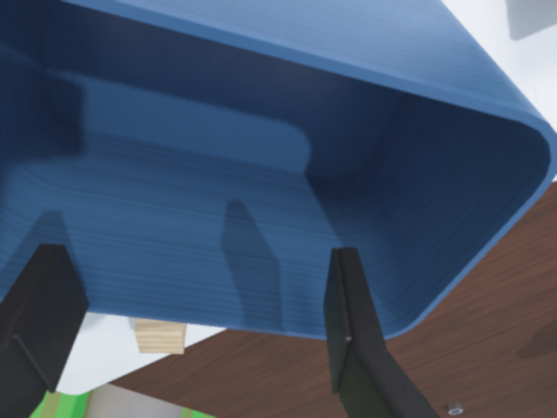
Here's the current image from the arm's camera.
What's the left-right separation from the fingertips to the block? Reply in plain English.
Should be 0.049 metres left.
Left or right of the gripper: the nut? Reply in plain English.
The answer is right.
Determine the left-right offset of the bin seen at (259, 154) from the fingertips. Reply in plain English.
Around 0.012 metres right.
